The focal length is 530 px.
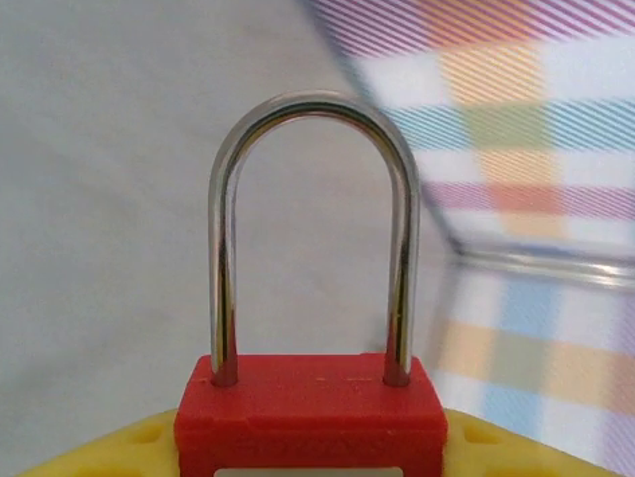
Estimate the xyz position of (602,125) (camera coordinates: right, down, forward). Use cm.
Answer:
(28.0, -11.1, 52.2)

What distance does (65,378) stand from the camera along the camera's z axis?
28.0cm

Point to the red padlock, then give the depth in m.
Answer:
(312, 429), 0.071 m

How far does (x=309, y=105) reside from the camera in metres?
0.069

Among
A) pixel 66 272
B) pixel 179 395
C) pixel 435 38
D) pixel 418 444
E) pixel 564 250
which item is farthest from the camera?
pixel 564 250

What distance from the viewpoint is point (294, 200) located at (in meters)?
0.453

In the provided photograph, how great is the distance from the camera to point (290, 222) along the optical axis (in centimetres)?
45.2

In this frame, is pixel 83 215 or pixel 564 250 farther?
pixel 564 250

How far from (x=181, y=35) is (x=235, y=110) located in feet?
0.220

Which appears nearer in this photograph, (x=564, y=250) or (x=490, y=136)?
(x=490, y=136)

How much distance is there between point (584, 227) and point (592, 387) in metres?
0.250

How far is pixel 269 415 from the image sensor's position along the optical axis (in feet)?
0.236

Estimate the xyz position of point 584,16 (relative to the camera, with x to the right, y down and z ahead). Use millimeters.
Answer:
(204, -170, 405)

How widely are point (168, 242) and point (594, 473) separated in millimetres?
297

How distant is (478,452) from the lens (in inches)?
2.93

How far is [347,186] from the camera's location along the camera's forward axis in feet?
1.744

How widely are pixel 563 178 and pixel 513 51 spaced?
0.233 m

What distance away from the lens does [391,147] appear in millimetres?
76
